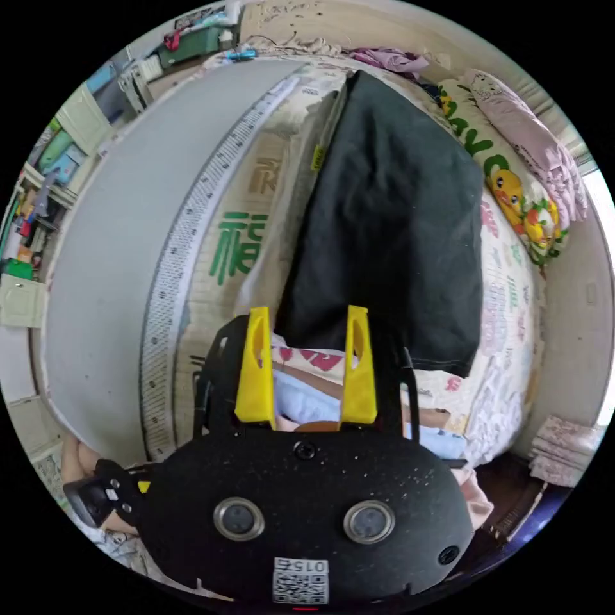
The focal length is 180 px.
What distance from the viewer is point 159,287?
0.191 meters

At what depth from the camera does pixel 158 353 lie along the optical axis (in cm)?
18.6

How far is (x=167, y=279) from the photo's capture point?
19.5cm

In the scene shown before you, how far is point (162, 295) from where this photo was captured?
0.192 m

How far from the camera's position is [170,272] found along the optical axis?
0.642 ft

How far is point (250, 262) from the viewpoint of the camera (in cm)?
21.1

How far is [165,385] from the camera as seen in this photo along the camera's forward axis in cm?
18.5

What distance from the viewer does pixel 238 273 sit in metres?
0.209
